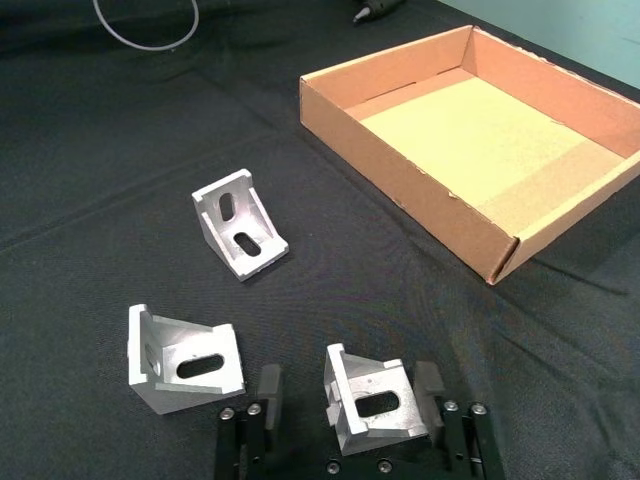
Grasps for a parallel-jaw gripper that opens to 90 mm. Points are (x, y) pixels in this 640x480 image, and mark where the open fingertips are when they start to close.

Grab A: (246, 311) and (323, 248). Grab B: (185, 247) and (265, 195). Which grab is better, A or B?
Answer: B

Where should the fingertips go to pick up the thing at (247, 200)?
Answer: [[200, 260], [281, 212]]

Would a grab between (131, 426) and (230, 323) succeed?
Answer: Yes

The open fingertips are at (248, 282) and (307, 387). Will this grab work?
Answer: No

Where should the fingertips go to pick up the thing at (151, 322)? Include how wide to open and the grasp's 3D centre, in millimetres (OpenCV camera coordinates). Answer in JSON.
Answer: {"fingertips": [[173, 310], [179, 430]], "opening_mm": 58, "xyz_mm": [-66, 57, 180]}

